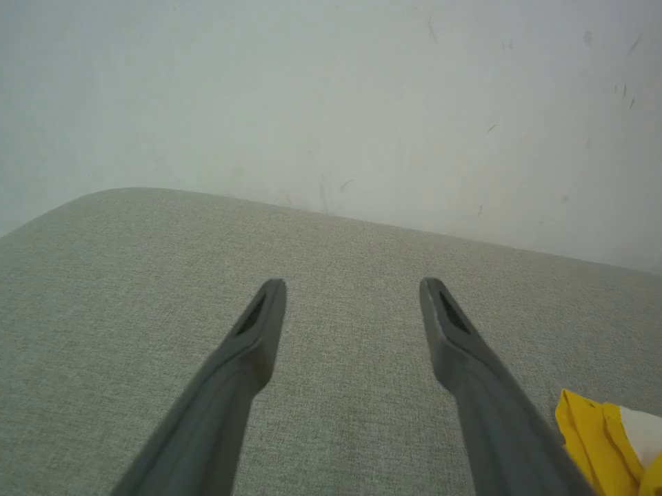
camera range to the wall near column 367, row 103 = 0.50 m
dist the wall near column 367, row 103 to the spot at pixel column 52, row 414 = 0.48 m
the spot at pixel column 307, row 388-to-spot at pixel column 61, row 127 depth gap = 0.40 m
